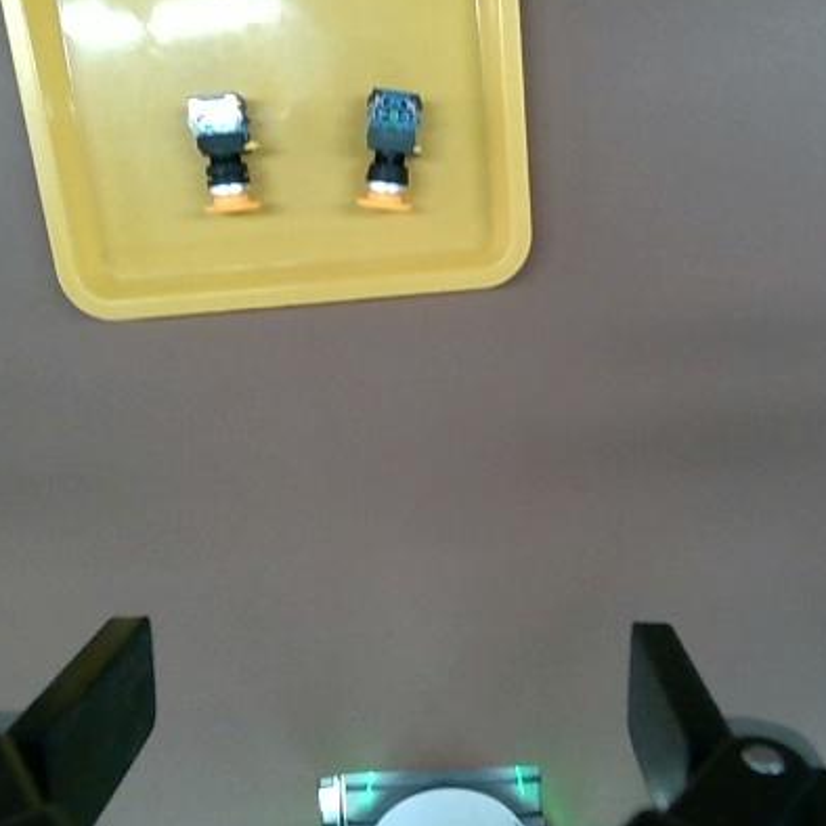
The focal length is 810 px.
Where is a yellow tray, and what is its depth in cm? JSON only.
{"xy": [296, 1], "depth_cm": 55.3}
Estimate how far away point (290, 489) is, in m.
0.64
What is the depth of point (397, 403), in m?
0.63
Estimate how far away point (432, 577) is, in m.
0.66
